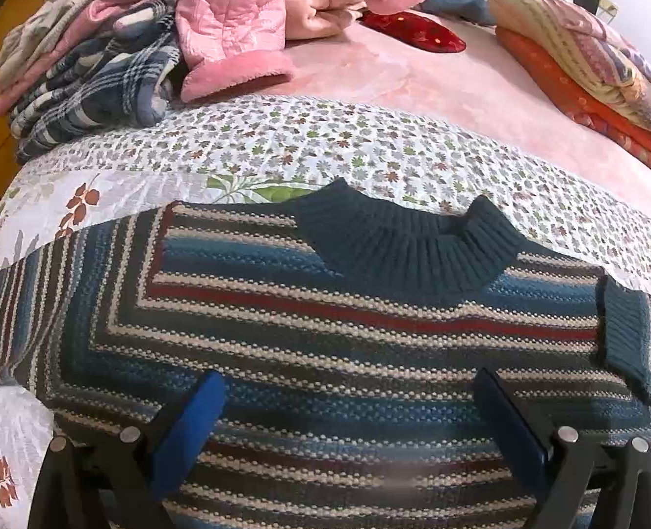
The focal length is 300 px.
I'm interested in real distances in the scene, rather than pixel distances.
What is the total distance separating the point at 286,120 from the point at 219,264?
0.627 feet

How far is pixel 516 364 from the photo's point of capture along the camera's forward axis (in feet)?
0.57

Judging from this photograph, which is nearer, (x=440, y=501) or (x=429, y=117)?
(x=440, y=501)

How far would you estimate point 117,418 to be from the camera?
0.496 feet

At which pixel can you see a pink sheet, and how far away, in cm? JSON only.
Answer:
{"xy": [423, 85], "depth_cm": 39.6}

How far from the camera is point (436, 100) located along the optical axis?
1.213 ft

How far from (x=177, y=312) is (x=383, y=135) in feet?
0.87

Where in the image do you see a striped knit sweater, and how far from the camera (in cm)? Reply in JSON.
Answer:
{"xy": [349, 320], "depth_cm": 19.3}

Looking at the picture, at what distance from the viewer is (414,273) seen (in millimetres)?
207

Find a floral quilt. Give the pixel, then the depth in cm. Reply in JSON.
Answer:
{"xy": [300, 148], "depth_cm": 28.6}

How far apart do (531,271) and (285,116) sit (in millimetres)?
302

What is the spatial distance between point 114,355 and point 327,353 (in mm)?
158

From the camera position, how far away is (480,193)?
26.8 centimetres

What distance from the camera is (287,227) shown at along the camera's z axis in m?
0.23

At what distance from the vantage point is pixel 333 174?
269mm

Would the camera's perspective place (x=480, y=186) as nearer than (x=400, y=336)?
No

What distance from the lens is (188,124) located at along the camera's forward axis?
31.6 cm

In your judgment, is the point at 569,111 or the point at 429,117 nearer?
the point at 429,117

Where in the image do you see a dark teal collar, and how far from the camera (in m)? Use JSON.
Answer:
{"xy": [413, 256], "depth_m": 0.213}

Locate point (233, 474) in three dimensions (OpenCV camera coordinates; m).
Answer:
(-0.058, 0.122, 0.140)

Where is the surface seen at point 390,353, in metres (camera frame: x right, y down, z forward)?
(0.042, 0.057, 0.183)
